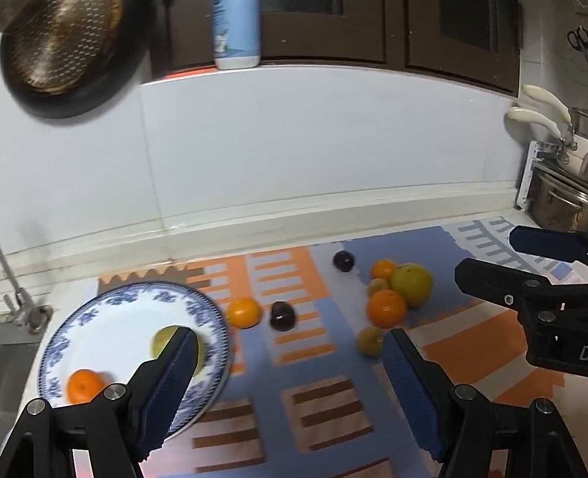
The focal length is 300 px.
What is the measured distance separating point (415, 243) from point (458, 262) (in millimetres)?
72

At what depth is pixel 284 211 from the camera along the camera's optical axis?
0.432 m

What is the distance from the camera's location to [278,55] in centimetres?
38.4

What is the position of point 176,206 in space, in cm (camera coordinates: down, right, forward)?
(-4.5, -16.0, 38.7)

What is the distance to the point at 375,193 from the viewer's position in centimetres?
46.1

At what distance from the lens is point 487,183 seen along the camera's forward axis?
0.523 meters

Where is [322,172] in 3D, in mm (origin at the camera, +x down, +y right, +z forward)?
(-95, 41, 423)

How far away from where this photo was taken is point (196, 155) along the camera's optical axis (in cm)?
36.2

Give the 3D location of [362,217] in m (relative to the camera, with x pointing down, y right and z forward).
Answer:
(-0.033, 0.105, 0.459)

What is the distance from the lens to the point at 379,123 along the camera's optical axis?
40.6 cm

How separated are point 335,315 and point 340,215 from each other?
0.593 ft

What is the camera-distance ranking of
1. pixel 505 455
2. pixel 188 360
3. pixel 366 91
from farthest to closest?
1. pixel 366 91
2. pixel 505 455
3. pixel 188 360

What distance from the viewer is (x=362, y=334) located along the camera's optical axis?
0.260 m

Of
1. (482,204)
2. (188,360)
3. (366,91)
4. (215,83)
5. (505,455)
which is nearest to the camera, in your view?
(188,360)

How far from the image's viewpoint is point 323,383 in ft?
0.778

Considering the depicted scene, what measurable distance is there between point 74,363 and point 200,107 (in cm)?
32.9

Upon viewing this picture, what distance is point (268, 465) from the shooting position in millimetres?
173

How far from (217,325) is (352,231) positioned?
10.48 inches

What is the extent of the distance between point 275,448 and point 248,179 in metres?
0.322

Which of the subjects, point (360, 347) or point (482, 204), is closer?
point (360, 347)

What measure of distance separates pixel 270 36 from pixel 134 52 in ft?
0.646

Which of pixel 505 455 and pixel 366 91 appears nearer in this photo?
pixel 505 455

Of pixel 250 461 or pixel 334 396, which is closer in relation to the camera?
pixel 250 461
